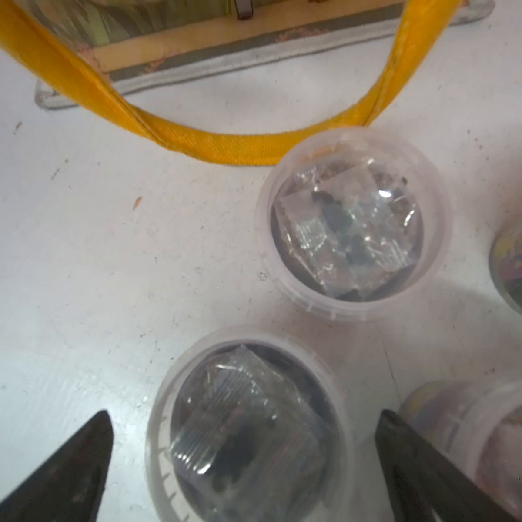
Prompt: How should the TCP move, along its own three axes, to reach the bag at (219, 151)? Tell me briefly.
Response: The fingertips need to go 1.8 cm to the left, 6.2 cm up and 13.6 cm forward.

